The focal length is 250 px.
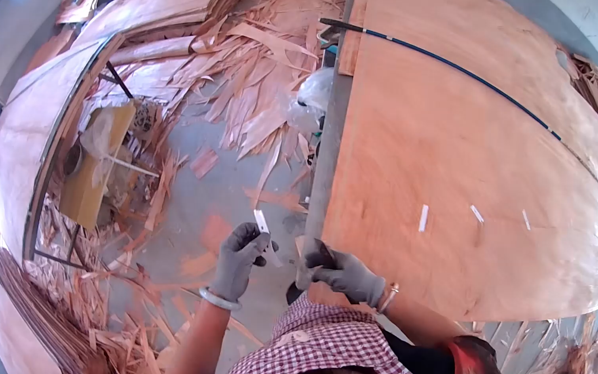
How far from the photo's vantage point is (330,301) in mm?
465

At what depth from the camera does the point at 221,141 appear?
1493 millimetres

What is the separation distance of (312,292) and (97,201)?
1.010 m

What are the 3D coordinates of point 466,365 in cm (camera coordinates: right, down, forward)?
(17.0, 17.7, 15.2)

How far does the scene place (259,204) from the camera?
1.362 metres

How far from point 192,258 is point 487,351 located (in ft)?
4.581

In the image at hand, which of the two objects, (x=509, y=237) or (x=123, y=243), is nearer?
(x=509, y=237)

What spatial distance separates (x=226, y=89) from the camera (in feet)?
5.243

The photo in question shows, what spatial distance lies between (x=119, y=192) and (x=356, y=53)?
1.207 meters

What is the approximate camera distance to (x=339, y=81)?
0.622 meters

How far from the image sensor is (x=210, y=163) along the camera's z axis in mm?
1440

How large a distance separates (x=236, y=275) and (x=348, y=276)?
6.93 inches

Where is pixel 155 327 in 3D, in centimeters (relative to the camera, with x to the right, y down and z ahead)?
(-90.4, 83.8, 113.4)

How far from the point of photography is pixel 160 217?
4.486ft

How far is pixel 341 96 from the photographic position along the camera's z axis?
0.605 m

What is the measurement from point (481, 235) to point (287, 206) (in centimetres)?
99.8

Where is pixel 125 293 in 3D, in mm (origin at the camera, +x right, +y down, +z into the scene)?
(-1189, 685, 1231)

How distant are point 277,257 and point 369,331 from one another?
3.366 ft

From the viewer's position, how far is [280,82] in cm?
159.8
